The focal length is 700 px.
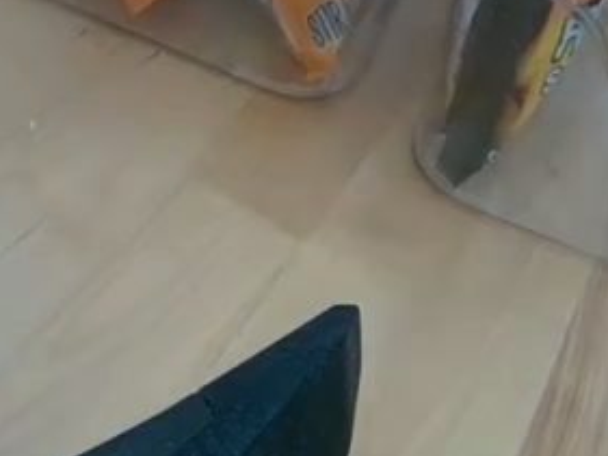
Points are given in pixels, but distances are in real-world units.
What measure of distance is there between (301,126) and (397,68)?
2.09 inches

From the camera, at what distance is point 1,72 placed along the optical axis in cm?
25.2

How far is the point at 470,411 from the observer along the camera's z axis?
0.720 ft

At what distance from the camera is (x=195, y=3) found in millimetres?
272

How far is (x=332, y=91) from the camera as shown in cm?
26.9

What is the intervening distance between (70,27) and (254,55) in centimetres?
6.3

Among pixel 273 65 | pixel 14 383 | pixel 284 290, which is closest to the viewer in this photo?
pixel 14 383

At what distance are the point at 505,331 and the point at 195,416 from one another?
181 millimetres

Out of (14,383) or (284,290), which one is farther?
(284,290)

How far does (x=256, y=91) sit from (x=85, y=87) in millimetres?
57

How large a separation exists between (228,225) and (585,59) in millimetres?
188

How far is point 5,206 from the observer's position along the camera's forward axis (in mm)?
229

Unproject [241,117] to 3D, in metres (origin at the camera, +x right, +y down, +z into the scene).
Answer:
(-0.021, -0.040, 0.260)

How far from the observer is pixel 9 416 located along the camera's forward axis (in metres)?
0.20

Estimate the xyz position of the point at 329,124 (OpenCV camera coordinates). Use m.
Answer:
(0.011, -0.039, 0.266)

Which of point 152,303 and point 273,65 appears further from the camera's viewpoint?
point 273,65

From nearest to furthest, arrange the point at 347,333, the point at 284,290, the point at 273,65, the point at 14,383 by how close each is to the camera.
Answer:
the point at 347,333 < the point at 14,383 < the point at 284,290 < the point at 273,65

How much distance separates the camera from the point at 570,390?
22.8 centimetres

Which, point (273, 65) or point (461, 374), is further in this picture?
point (273, 65)

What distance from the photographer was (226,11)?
10.74 inches

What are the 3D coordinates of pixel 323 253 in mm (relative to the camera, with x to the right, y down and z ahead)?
(7, 9, 239)

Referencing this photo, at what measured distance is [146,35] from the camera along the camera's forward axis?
0.27 m
